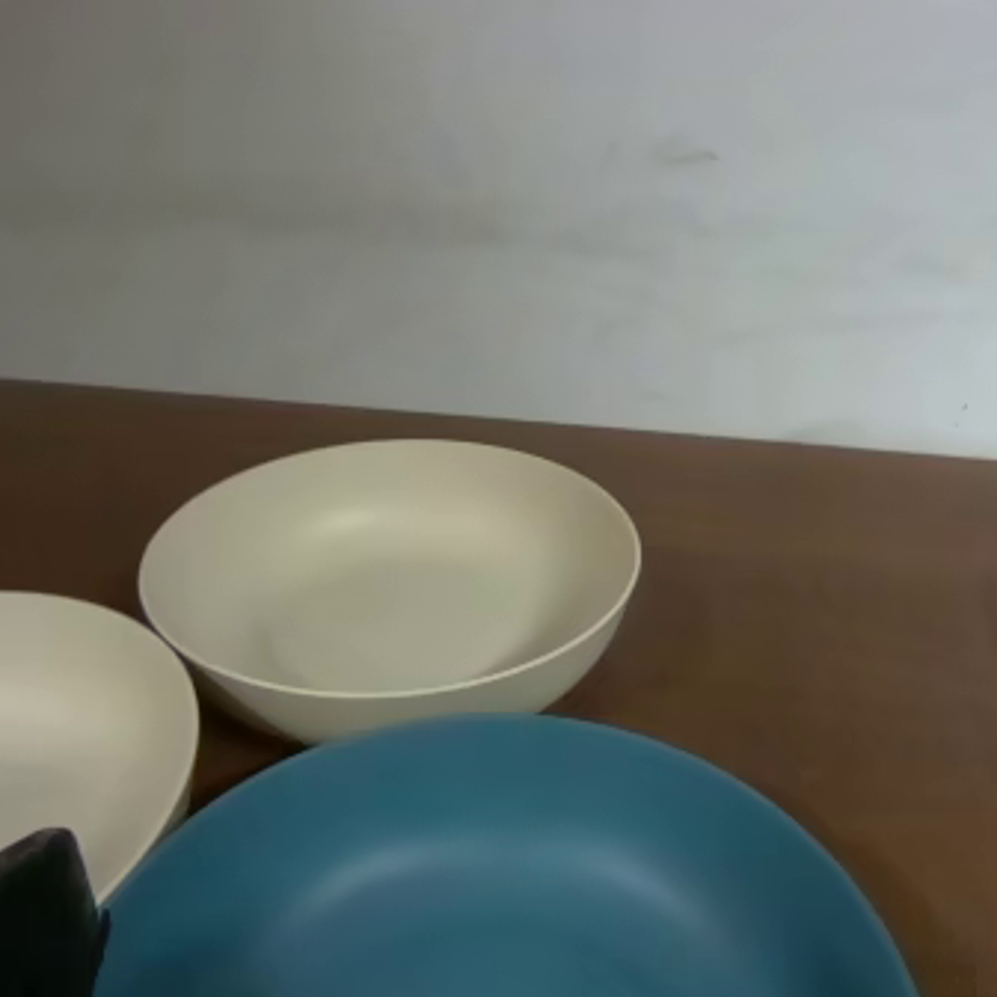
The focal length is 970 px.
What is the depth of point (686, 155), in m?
0.546
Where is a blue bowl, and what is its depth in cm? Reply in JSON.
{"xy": [494, 891], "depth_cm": 29.3}
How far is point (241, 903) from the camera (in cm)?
26.5
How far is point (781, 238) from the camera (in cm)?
56.0
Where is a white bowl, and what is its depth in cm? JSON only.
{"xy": [390, 583], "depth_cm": 45.6}
